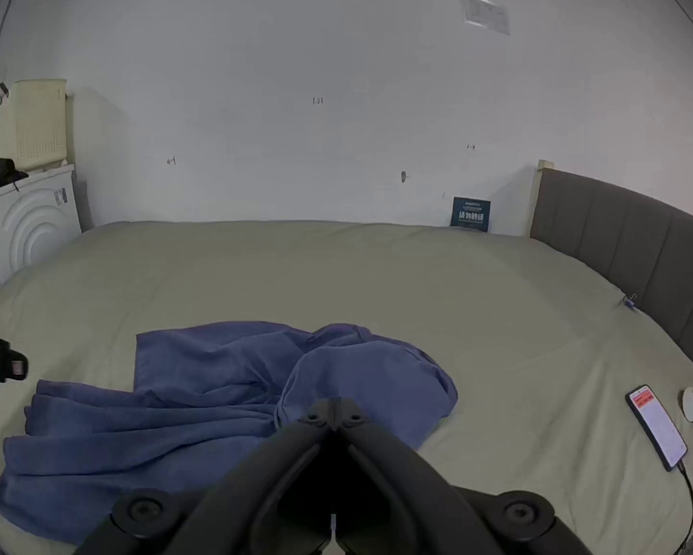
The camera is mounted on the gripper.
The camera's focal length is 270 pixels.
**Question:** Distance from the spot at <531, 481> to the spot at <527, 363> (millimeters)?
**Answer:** 193

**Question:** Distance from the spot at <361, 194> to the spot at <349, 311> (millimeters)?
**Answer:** 687

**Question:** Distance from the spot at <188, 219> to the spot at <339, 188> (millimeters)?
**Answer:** 677

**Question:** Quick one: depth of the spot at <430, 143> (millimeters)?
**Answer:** 938

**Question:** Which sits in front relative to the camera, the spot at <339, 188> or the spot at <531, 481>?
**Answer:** spot at <531, 481>

